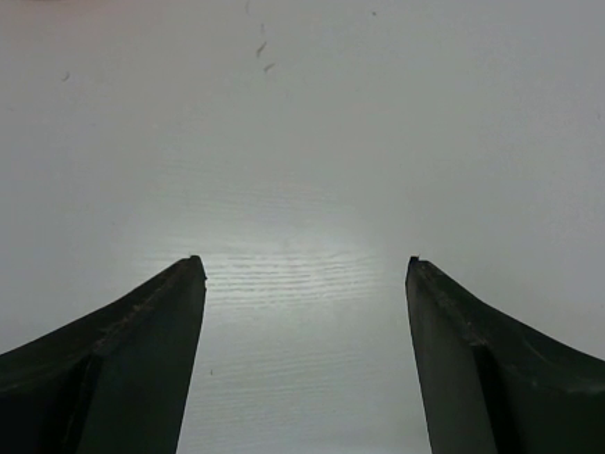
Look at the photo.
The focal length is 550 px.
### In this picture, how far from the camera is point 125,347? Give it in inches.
Maybe 3.8 in.

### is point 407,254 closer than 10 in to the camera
no

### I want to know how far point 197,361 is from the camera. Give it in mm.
Somewhere near 420 mm.

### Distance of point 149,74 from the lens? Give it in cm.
Looks like 43.1 cm.

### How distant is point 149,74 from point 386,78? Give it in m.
0.233 m or so.

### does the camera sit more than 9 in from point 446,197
yes

